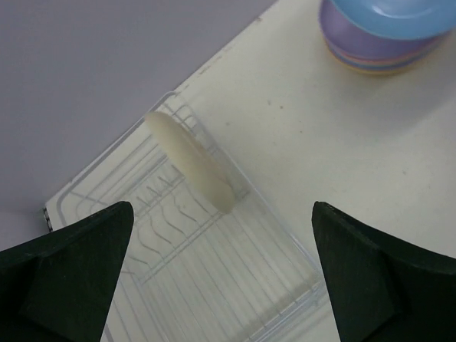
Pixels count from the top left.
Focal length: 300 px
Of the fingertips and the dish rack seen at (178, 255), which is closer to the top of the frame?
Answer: the fingertips
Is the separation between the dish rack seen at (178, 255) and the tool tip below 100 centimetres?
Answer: yes
